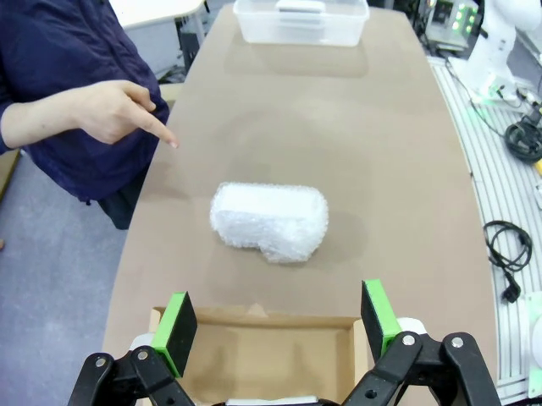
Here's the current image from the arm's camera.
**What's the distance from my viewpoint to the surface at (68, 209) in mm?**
Somewhere near 1599 millimetres.

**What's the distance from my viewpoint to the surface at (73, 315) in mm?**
Somewhere near 1290 millimetres.

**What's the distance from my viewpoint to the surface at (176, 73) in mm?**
Somewhere near 2067 millimetres.

